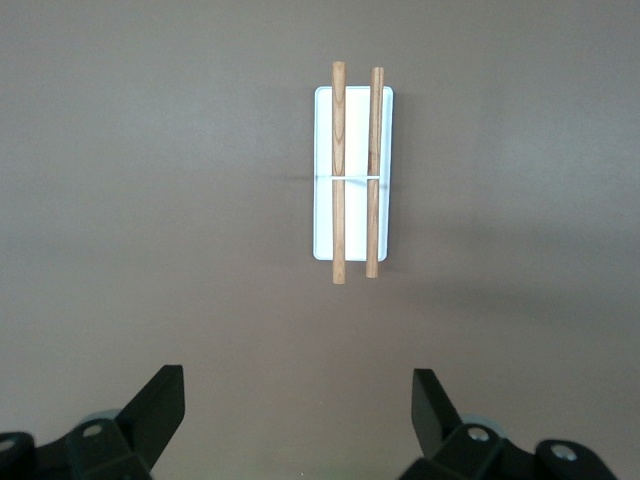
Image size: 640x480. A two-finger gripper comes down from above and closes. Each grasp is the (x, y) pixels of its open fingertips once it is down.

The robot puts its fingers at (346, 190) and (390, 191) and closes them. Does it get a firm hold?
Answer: No

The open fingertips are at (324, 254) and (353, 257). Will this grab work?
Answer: No

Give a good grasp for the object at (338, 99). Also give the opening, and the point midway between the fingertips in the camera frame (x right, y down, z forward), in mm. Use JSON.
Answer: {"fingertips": [[323, 178], [354, 178]], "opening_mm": 36, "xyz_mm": [19, -77, 451]}

